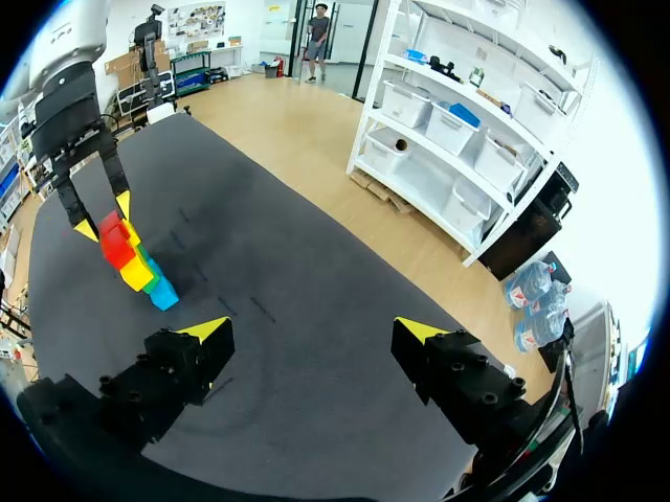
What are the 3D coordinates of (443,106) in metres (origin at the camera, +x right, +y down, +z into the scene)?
(0.710, -0.806, 0.960)

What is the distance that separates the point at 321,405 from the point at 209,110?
2832 mm

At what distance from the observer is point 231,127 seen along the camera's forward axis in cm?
180.1

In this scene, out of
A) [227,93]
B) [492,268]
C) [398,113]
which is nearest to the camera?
[398,113]

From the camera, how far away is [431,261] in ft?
4.028

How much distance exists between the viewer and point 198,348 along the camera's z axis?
0.066m

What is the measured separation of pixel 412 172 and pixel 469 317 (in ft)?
3.493

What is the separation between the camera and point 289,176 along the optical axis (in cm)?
149.2

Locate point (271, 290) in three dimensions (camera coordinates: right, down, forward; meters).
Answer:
(-0.065, 0.061, 0.281)

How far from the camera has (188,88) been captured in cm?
215.7

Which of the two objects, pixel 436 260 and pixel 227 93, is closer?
pixel 436 260

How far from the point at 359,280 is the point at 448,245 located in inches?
51.31

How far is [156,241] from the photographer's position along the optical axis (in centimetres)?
29.2

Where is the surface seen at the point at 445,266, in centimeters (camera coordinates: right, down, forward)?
(77.0, 13.8, 122.2)

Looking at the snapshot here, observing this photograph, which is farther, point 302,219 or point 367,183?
point 367,183

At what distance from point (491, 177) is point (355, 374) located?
1.231 metres

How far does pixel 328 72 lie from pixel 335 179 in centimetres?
261.5

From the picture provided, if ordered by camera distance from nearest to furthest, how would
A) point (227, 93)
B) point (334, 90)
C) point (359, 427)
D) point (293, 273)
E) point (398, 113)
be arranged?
1. point (359, 427)
2. point (293, 273)
3. point (398, 113)
4. point (227, 93)
5. point (334, 90)

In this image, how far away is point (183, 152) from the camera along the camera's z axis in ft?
1.425

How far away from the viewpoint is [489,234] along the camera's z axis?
106.7 centimetres

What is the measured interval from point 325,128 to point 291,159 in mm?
688

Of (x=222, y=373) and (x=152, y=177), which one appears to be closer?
(x=222, y=373)

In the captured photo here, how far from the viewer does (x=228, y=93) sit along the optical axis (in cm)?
235.9
